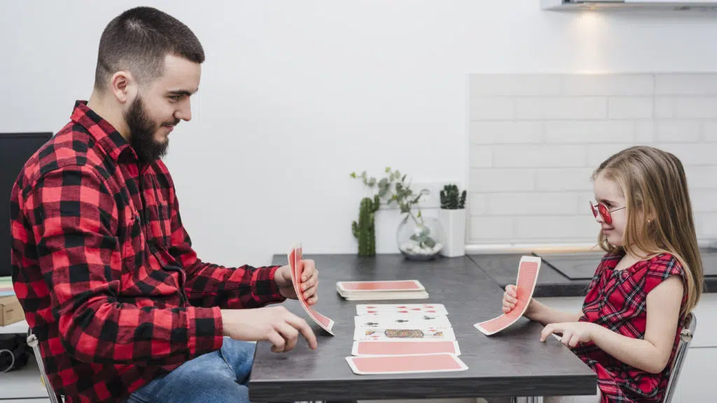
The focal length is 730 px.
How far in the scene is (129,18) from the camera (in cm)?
168

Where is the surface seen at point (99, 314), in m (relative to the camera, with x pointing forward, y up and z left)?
(1.38, -0.21, 0.49)

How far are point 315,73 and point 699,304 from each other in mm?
1626

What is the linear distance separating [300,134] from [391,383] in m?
1.65

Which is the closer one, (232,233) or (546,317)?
(546,317)

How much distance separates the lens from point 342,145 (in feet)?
9.53

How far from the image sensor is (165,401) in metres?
1.62

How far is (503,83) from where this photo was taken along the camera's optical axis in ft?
9.52

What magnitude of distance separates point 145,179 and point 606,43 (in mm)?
1951

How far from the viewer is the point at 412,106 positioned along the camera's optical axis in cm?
290

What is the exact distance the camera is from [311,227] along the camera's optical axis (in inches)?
115

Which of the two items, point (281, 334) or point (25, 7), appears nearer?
point (281, 334)

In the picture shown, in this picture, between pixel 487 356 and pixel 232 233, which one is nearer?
pixel 487 356

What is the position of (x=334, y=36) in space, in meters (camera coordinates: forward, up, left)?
(2.85, 0.64, 0.09)

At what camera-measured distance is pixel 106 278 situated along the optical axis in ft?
4.67

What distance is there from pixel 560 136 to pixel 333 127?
91 centimetres

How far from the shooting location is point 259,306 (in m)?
2.01

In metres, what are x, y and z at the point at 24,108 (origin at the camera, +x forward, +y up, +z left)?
(2.79, 0.36, 1.28)

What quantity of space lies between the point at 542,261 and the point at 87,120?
1.80m

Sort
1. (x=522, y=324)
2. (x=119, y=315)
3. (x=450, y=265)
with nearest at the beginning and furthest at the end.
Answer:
(x=119, y=315) → (x=522, y=324) → (x=450, y=265)

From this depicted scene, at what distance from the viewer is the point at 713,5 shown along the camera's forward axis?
2713 mm

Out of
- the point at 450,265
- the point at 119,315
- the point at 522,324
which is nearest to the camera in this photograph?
the point at 119,315

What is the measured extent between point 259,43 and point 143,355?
1.68 metres
